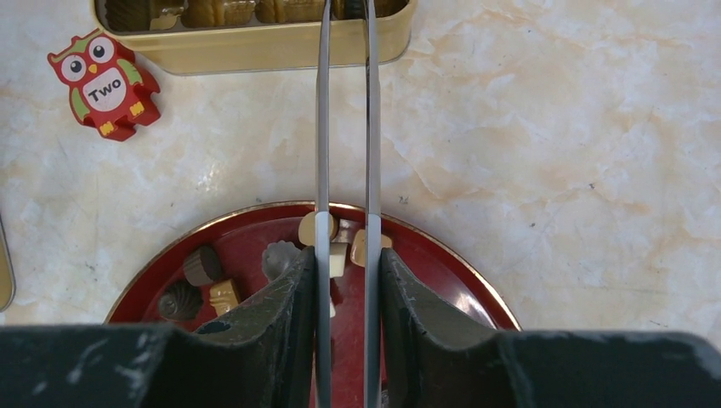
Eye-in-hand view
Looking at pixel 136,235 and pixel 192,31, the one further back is pixel 136,235.
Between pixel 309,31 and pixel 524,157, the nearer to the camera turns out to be pixel 309,31.
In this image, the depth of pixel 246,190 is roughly 26 centimetres.
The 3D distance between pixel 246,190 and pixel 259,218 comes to 3 centimetres.
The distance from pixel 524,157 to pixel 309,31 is 16 centimetres.
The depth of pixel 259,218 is 24 centimetres.
